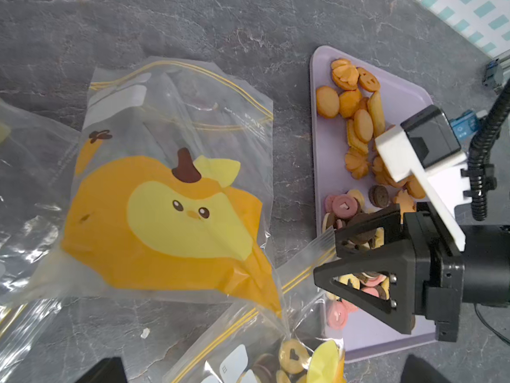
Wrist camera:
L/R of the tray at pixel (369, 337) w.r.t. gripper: Right
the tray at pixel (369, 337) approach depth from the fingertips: 20.0 centimetres
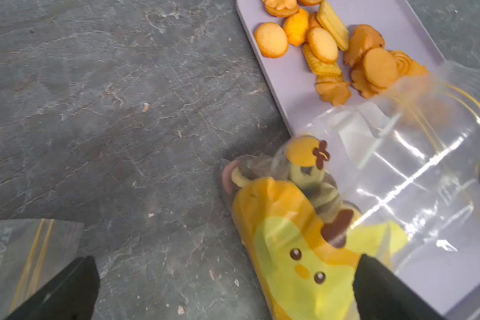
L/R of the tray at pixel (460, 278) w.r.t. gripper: Right
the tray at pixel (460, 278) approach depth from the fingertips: 11.0 centimetres
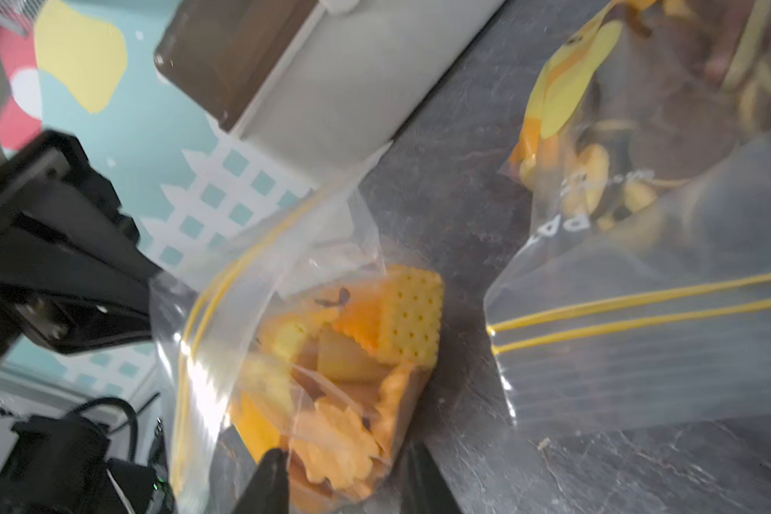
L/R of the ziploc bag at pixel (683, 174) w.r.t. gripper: Right
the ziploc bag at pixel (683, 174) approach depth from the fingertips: 5.2 centimetres
